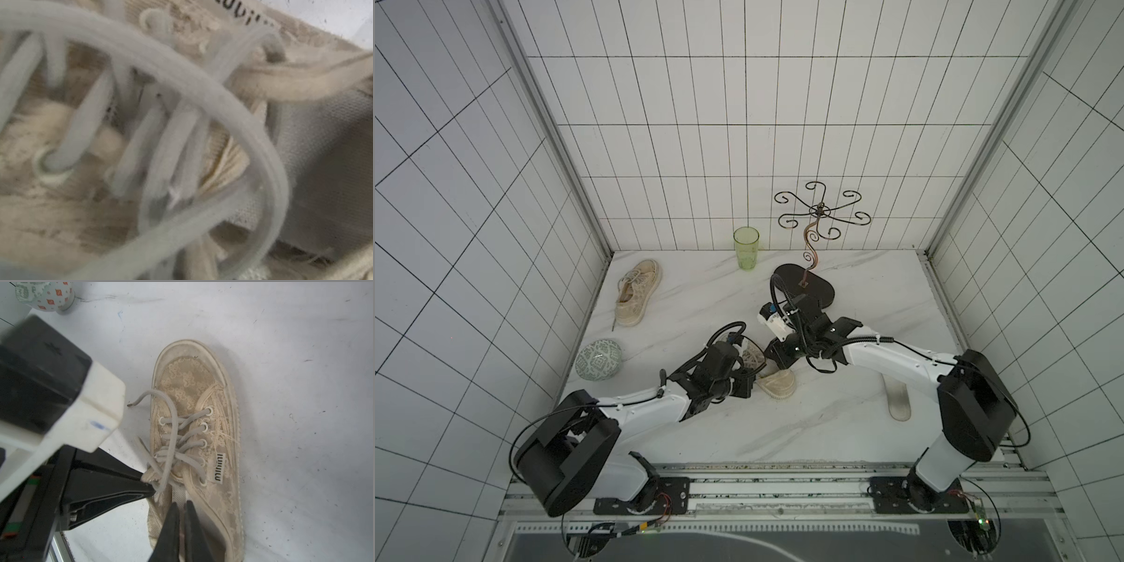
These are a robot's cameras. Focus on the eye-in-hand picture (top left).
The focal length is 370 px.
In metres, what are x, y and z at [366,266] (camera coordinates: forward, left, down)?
(0.094, -0.045, 0.029)

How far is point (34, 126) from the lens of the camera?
0.074 metres

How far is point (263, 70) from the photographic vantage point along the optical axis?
3.08 inches

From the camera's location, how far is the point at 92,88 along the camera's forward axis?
7.6cm

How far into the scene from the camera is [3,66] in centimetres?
7.1

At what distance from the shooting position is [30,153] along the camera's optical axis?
7.4cm

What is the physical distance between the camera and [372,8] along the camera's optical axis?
19.3 cm

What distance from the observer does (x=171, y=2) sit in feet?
0.292

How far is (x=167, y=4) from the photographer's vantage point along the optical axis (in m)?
0.089

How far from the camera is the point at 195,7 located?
92 millimetres
